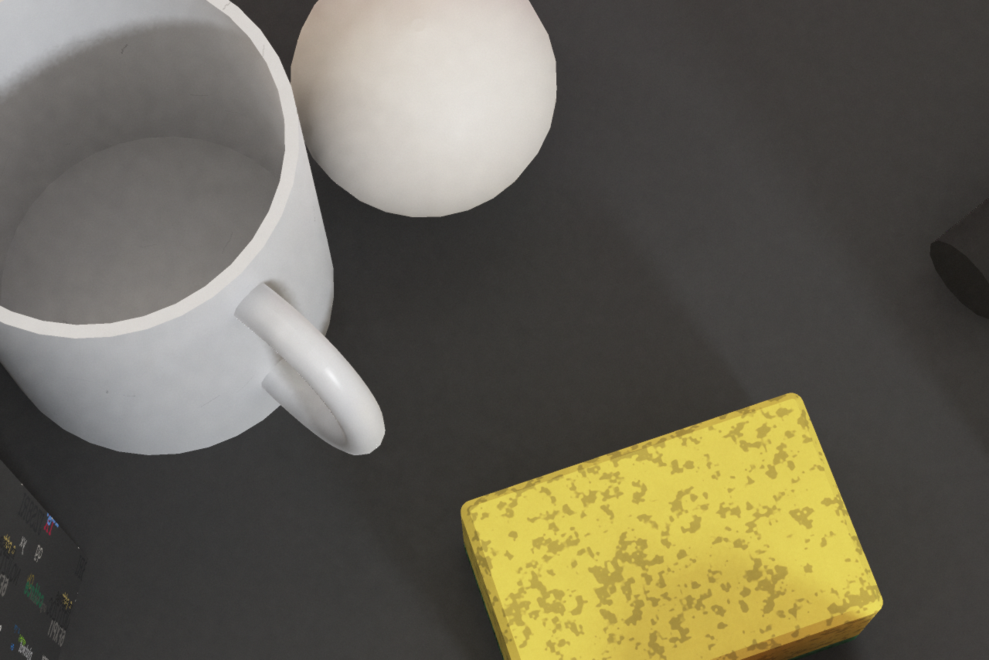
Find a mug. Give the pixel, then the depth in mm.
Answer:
(155, 217), 569 mm

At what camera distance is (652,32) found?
23.19 inches

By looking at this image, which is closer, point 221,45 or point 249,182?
point 221,45

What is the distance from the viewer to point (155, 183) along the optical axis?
1.878 feet

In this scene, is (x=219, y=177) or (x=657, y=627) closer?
(x=657, y=627)

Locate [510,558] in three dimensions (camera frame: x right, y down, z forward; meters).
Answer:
(0.004, 0.053, 0.504)

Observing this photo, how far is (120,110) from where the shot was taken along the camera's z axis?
0.557 m

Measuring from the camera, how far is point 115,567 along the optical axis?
0.545 m

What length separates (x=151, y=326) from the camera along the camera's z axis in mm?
462

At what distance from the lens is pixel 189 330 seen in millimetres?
473

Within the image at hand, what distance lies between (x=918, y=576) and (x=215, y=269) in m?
0.194

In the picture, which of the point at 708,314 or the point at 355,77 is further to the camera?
the point at 708,314

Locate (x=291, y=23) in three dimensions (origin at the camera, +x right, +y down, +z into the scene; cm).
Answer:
(-5.5, -8.3, 59.1)

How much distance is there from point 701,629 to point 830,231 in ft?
0.412

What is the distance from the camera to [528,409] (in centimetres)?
55.7

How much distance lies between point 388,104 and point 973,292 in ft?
0.514

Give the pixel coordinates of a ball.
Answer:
[423,98]

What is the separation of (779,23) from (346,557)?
18.5 centimetres

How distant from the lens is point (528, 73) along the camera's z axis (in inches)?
20.77
